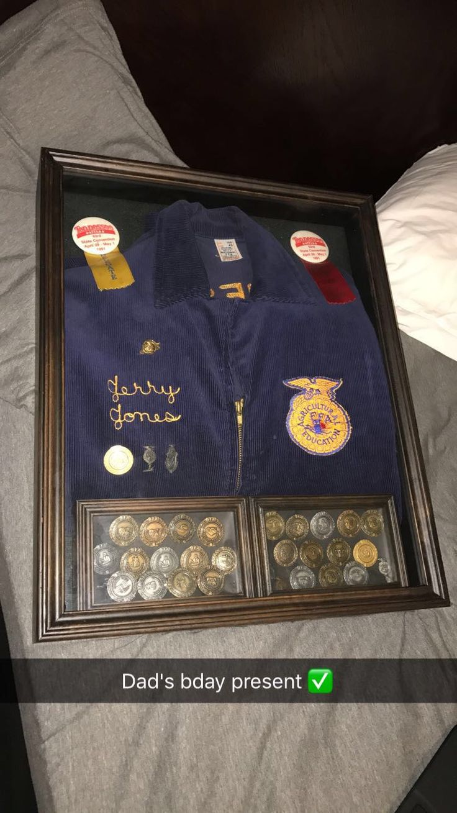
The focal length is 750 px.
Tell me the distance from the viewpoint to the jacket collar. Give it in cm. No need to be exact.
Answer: 99 cm
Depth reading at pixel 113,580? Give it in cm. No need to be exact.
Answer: 79 cm
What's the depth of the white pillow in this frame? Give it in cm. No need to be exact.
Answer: 102 cm
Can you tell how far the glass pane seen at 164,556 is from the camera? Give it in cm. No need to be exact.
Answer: 81 cm
